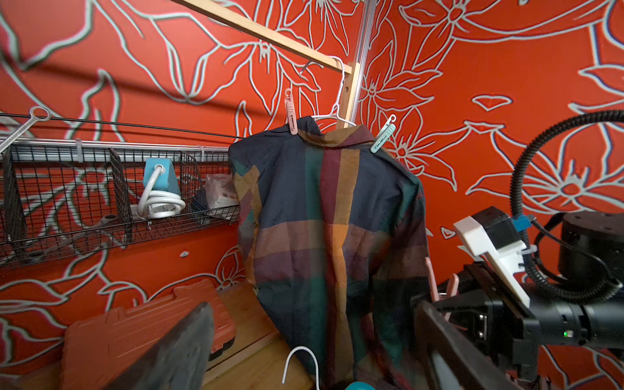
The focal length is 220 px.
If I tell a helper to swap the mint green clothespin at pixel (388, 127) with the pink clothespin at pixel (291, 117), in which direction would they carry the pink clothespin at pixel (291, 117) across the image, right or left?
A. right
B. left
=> A
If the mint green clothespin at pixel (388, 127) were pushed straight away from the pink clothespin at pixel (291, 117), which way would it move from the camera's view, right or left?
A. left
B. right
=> B
